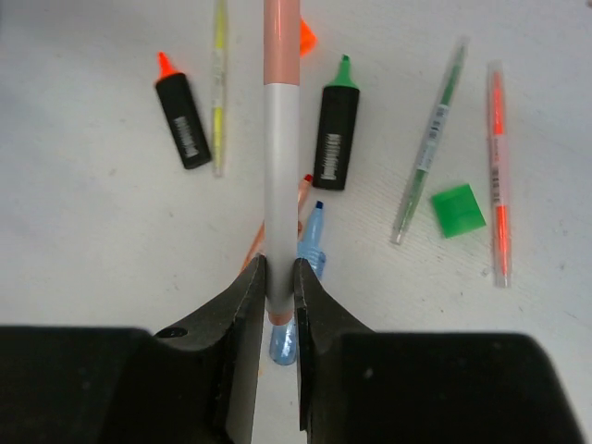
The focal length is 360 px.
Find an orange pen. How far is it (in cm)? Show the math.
Location: (498, 139)
Opposite edges: (496, 61), (503, 287)
Span in pixels = sqrt((503 - 496)^2 + (287 - 61)^2) = 226 px
Actual span ≈ 15.6 cm
Distance = focal length * actual span / span in pixels = 360 * 15.6 / 226 = 24.8 cm
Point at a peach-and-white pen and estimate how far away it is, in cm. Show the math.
Location: (282, 162)
Opposite edges: (265, 162), (297, 162)
Span in pixels = 297 - 265 = 32 px
Actual span ≈ 1.2 cm
Distance = focal length * actual span / span in pixels = 360 * 1.2 / 32 = 13.5 cm
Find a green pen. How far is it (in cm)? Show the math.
Location: (432, 134)
Opposite edges: (396, 243), (465, 38)
Span in pixels = sqrt((465 - 396)^2 + (243 - 38)^2) = 216 px
Actual span ≈ 15.6 cm
Distance = focal length * actual span / span in pixels = 360 * 15.6 / 216 = 26.0 cm
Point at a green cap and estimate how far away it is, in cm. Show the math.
Location: (459, 215)
Opposite edges: (450, 190), (466, 233)
Span in pixels = sqrt((466 - 450)^2 + (233 - 190)^2) = 46 px
Actual span ≈ 3.0 cm
Distance = focal length * actual span / span in pixels = 360 * 3.0 / 46 = 23.5 cm
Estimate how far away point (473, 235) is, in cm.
24.5
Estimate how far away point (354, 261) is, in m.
0.259
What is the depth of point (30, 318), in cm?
30.6
